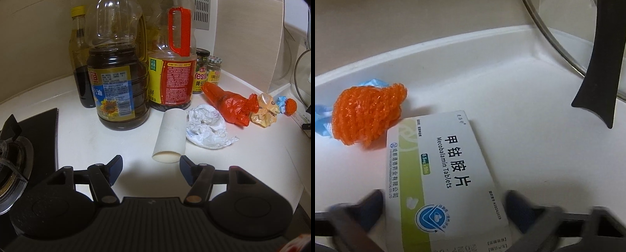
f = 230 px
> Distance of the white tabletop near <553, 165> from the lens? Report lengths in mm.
196 millimetres.
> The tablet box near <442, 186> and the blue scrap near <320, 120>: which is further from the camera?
The blue scrap.
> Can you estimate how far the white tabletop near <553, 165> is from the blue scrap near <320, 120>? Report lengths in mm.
224 millimetres.
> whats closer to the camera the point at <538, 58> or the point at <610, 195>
The point at <610, 195>.
